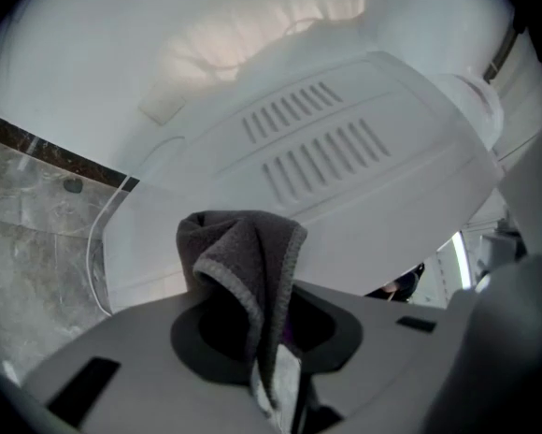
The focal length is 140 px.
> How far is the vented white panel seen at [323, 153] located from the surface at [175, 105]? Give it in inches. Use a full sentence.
The 3D distance between the vented white panel seen at [323, 153] and the surface at [175, 105] comes to 14.8 inches.
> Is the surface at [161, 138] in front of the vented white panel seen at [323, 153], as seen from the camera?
no
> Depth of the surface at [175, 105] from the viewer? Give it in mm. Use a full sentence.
The surface at [175, 105] sits 246 millimeters from the camera.
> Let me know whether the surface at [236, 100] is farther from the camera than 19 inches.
no
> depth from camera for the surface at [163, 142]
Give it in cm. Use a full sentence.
The z-distance from the camera to the surface at [163, 142] is 32.0 centimeters.
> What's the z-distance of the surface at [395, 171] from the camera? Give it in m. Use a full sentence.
Looking through the camera, the surface at [395, 171] is about 0.104 meters away.
